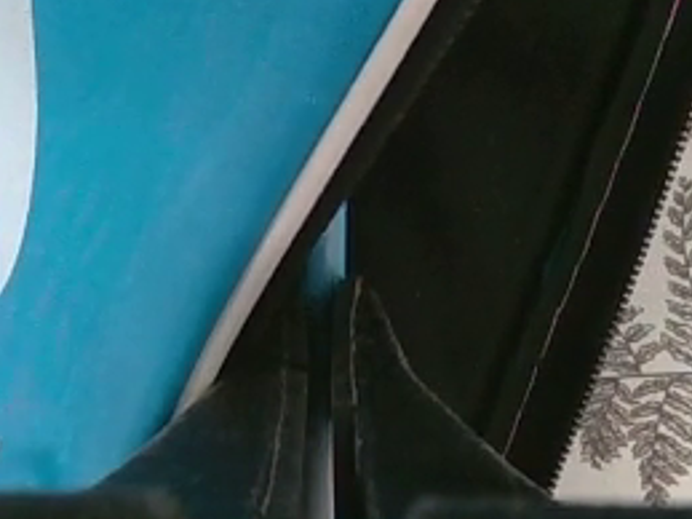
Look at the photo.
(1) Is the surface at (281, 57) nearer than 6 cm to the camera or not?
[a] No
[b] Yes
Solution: [a] No
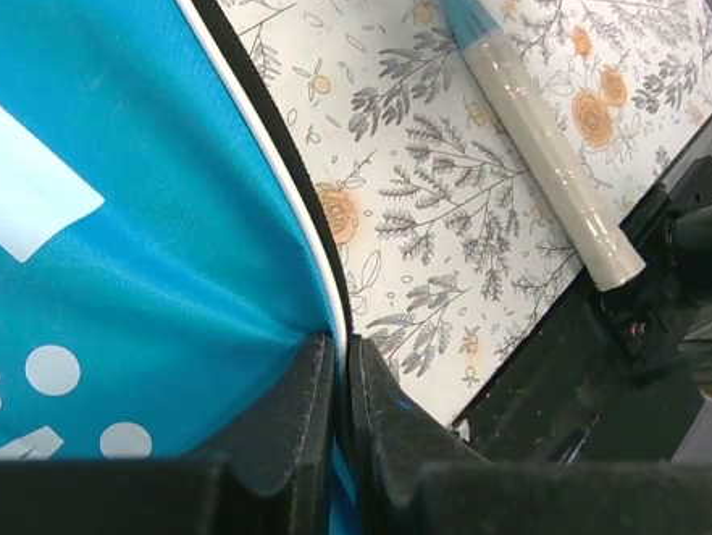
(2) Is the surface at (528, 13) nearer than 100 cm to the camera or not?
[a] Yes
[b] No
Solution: [a] Yes
